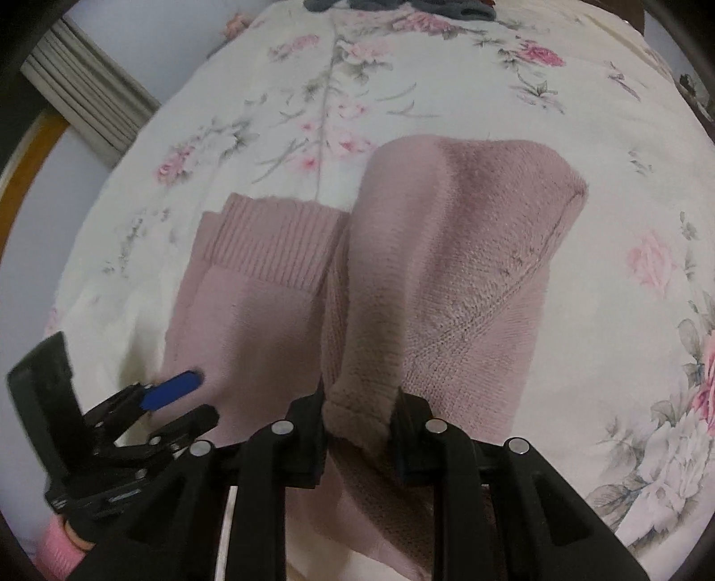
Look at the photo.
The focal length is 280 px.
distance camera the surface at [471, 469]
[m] 0.055
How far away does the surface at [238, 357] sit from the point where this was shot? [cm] 19.2
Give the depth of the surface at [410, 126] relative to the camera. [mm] 250
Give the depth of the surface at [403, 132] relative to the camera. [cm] 24.9
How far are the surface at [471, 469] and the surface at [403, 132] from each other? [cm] 29.7
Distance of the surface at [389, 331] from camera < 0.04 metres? no
